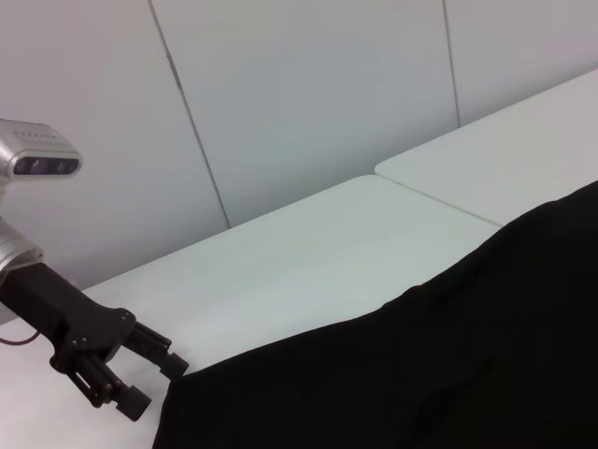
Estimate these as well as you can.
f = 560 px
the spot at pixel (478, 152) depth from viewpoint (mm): 769
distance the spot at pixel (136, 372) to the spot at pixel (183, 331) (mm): 60
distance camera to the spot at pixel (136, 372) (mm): 520
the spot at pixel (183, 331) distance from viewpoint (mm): 560
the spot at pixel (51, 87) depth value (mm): 667
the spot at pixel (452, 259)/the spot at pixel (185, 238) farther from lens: spot at pixel (185, 238)
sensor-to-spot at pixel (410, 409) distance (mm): 388
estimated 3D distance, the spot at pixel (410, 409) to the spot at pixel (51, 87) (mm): 543
